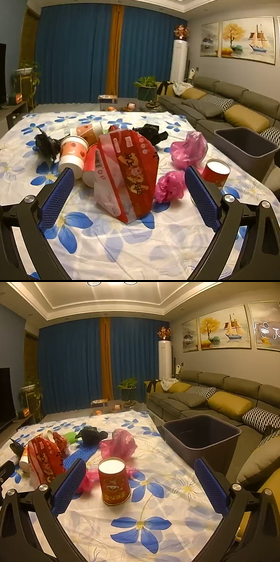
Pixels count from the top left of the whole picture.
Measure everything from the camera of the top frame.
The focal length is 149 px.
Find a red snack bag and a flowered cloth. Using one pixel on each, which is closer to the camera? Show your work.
Red snack bag: pixel (129, 173), depth ≈ 24.2 cm
Flowered cloth: pixel (107, 253), depth ≈ 15.4 cm
Compare the depths: 15.4 < 24.2
Answer: flowered cloth
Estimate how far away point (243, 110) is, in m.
1.505
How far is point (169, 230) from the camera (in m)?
0.199
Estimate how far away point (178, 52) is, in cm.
301.4
